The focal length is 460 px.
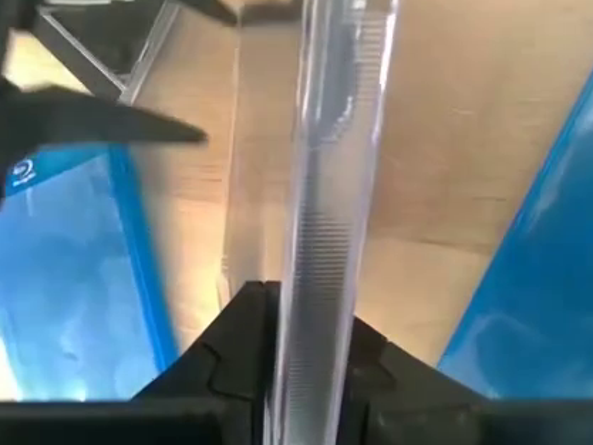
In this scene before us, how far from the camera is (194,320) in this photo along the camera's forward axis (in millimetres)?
205

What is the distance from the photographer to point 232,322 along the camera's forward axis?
0.252 feet

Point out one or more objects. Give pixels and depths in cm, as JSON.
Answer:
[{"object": "case", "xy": [339, 140], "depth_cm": 6.0}]

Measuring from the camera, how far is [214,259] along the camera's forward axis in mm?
197

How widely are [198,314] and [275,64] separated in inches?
4.36

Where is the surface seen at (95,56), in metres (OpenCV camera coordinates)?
(-0.099, -0.082, 0.218)

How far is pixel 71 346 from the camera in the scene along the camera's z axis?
0.734 feet

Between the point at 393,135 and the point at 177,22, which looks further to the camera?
the point at 177,22

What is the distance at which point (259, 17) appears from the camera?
17.4cm

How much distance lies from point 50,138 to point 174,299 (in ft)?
0.295

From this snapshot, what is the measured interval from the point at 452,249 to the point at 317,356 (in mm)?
94

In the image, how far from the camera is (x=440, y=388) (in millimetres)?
60

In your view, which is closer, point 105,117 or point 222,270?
point 105,117

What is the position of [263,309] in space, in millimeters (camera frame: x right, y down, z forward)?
(-6, 16, 83)

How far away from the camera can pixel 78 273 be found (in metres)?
0.219

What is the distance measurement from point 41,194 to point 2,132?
8.7 cm

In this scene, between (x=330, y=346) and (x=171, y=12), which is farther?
(x=171, y=12)

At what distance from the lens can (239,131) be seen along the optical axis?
18.6 centimetres
